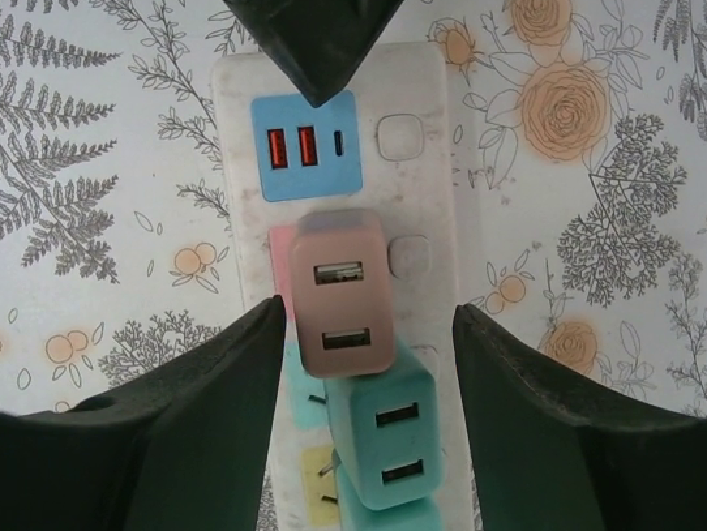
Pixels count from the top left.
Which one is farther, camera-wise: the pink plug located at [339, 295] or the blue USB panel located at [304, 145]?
the blue USB panel
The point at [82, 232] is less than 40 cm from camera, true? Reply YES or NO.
YES
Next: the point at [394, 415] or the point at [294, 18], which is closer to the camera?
the point at [294, 18]
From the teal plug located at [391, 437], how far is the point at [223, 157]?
10.1 cm
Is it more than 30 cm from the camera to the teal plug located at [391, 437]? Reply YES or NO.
NO
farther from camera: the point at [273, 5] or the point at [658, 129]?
the point at [658, 129]
